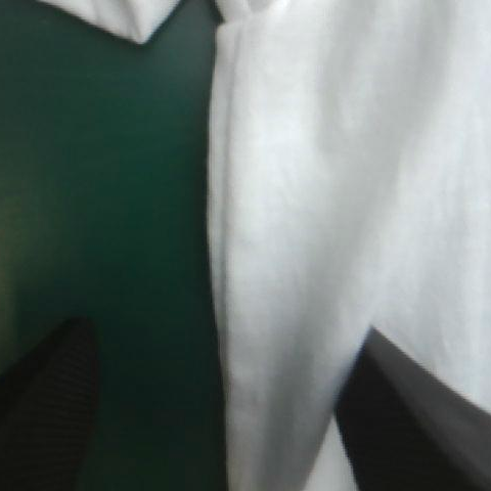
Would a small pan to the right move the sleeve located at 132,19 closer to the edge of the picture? yes
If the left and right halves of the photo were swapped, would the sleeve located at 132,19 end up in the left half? no
